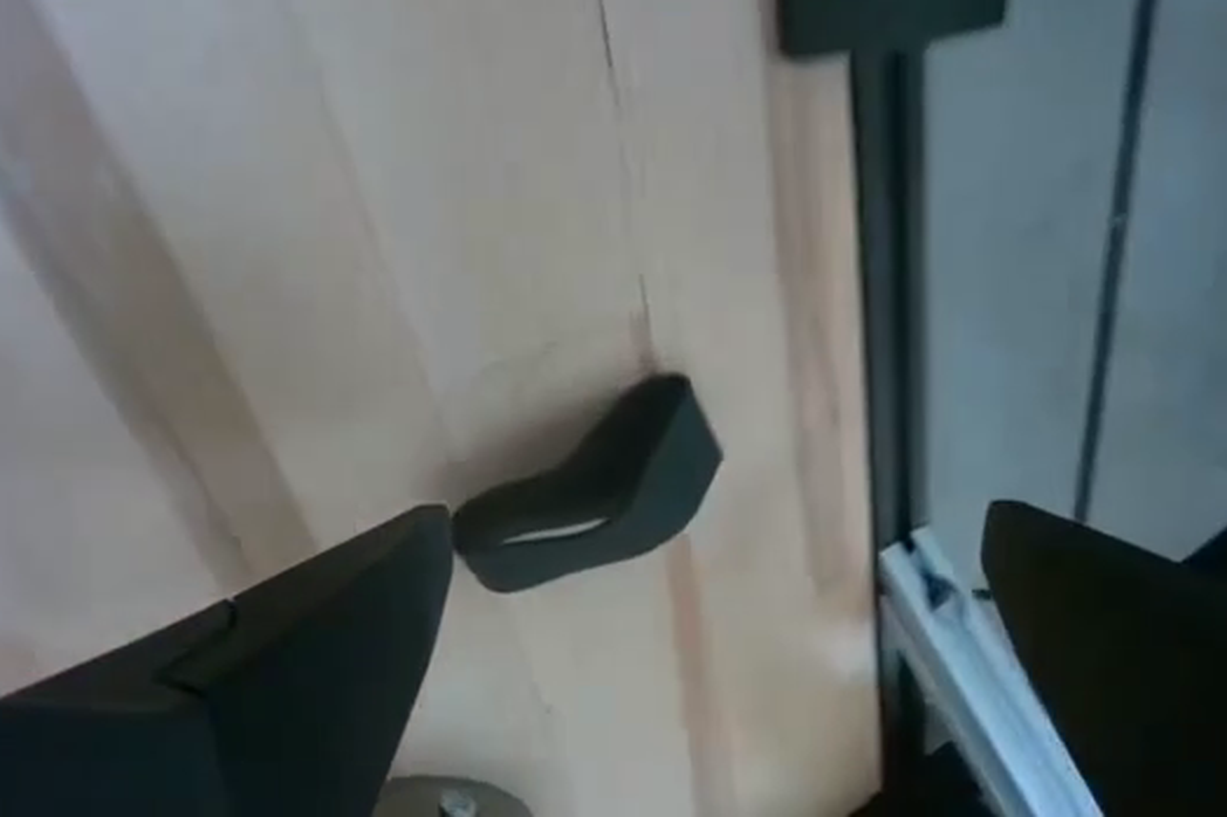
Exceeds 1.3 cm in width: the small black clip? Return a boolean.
true
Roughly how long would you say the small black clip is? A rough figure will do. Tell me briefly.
Around 6 cm long.
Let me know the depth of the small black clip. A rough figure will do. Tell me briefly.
Estimated at 15 cm.
